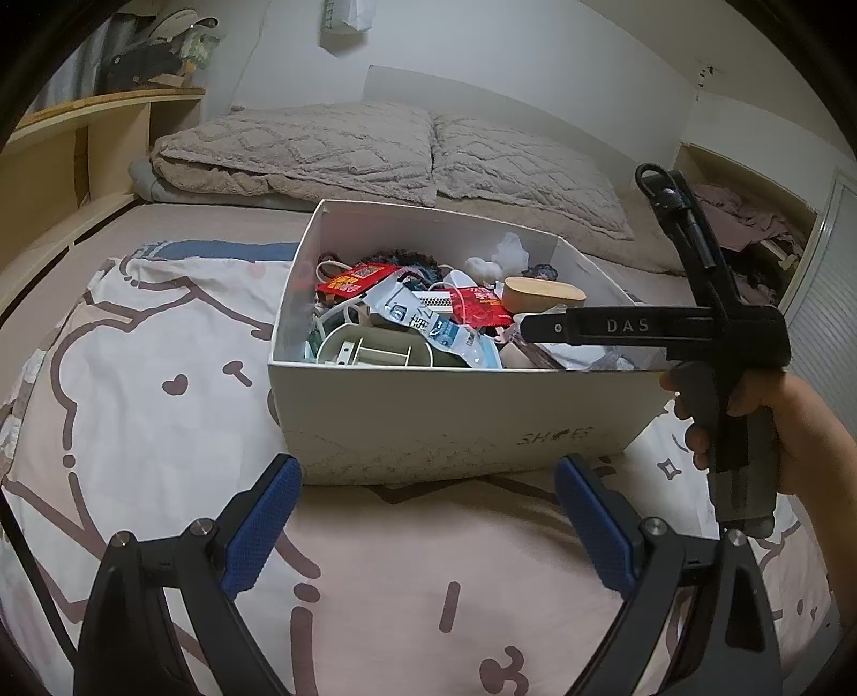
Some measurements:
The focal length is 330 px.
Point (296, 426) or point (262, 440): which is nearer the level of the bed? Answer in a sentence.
It's point (262, 440).

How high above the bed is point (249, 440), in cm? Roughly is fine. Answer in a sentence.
Its height is 0cm.

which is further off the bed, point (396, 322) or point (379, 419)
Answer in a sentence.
Point (396, 322) is higher.

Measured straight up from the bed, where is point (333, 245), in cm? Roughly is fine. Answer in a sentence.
Its height is 6cm.

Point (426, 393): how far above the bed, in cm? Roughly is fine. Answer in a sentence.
Its height is 9cm.

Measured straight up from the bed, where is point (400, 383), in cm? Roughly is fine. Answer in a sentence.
Its height is 10cm.

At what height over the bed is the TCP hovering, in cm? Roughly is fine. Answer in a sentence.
The drop is 9cm.

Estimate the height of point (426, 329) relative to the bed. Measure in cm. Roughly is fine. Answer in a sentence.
It's 9cm up.

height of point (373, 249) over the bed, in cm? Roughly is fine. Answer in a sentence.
Its height is 6cm.

